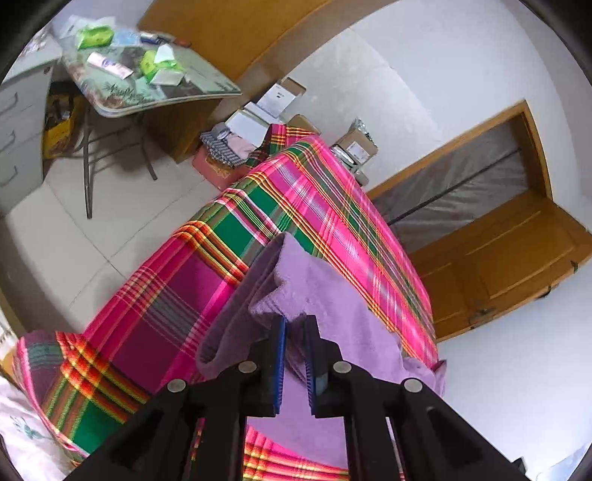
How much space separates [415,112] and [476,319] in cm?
127.5

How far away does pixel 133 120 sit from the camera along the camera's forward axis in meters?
0.920

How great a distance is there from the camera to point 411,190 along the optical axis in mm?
1695

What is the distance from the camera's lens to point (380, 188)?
1.489 m

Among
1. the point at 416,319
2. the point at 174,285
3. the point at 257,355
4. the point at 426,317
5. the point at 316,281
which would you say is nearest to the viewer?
the point at 257,355

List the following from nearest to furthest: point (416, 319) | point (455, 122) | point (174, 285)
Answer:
1. point (174, 285)
2. point (416, 319)
3. point (455, 122)

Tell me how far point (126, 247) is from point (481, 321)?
176.6 cm

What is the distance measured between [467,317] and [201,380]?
1.442 m

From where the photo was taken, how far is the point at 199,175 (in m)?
1.190

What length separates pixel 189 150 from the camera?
1089mm

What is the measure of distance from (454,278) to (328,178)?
4.627 ft

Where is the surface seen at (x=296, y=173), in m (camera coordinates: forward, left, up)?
(0.388, 0.000, 0.116)

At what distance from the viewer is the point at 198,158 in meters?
1.143

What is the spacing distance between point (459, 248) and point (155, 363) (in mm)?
2012

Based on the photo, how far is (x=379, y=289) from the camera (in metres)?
0.428

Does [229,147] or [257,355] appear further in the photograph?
[229,147]

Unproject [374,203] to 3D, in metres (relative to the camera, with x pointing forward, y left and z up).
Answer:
(1.862, -0.661, 0.321)

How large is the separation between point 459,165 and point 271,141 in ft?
5.344

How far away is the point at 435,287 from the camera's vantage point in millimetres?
1441

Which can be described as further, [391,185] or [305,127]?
[391,185]

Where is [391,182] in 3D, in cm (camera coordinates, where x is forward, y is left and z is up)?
(144.0, -64.6, 40.4)

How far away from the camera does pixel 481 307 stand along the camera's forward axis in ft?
3.238

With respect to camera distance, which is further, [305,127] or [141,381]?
[305,127]
